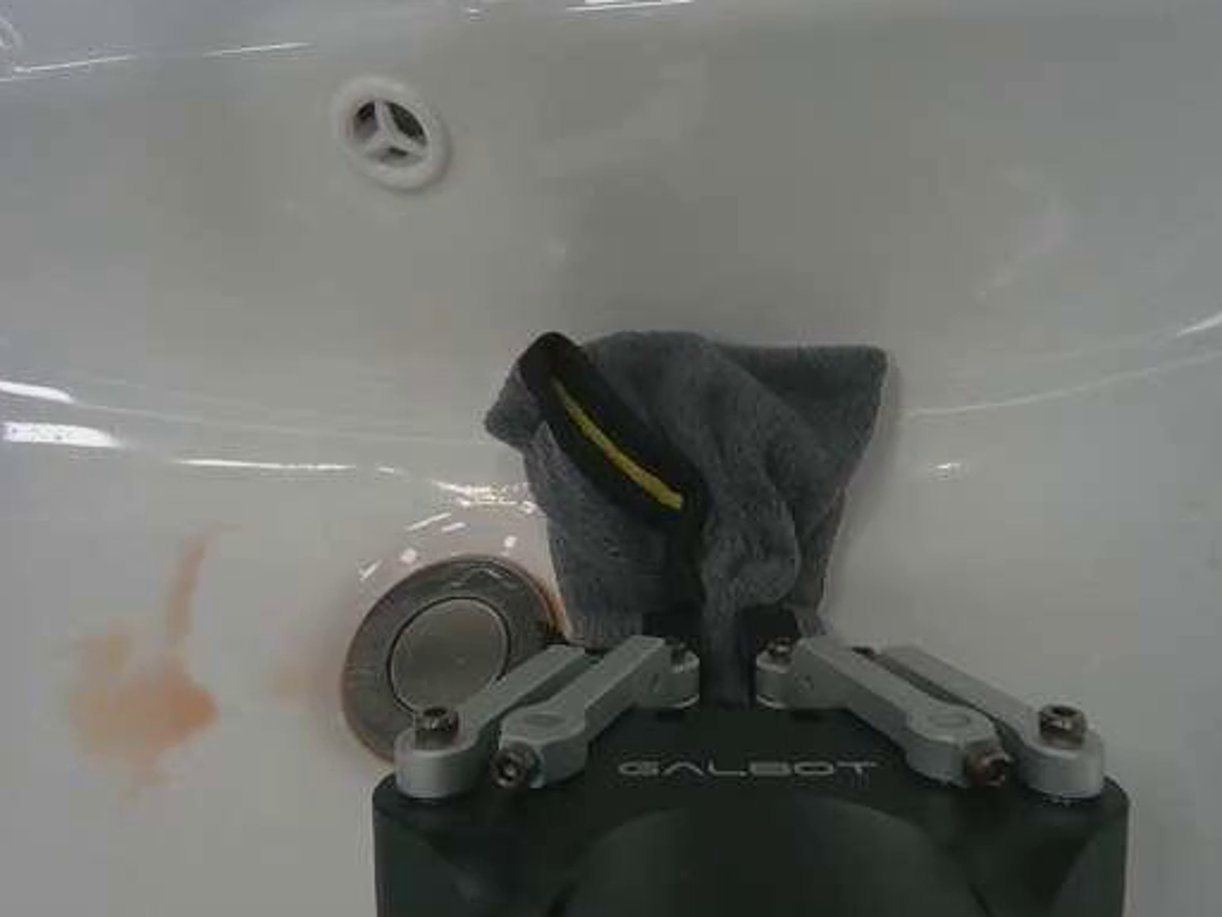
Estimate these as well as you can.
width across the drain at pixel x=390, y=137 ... 28 millimetres
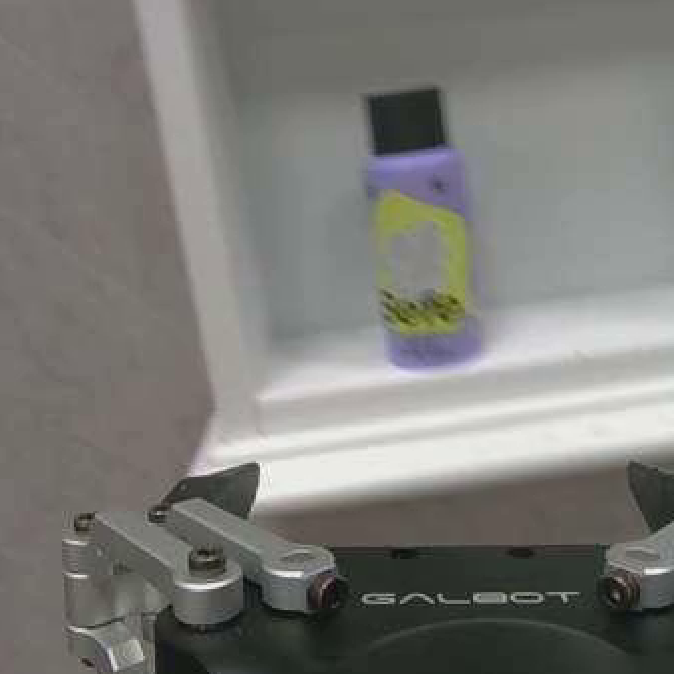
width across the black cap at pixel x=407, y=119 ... 31 millimetres
